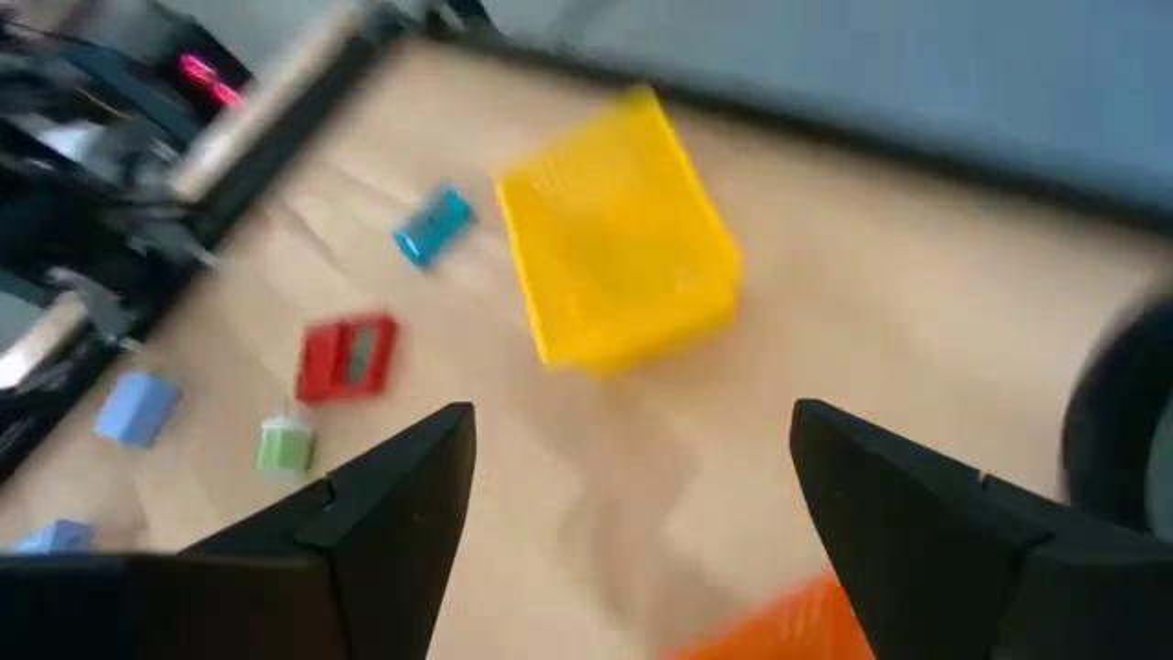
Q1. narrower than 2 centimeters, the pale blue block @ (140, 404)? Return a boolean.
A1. false

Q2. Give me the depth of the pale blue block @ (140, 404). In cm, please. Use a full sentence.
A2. The camera sees the pale blue block @ (140, 404) at a depth of 48.4 centimeters.

